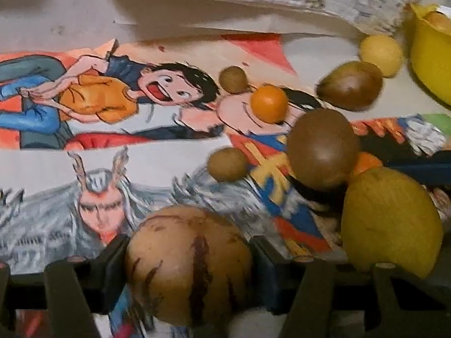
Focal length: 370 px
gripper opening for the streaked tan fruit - 1.8 in
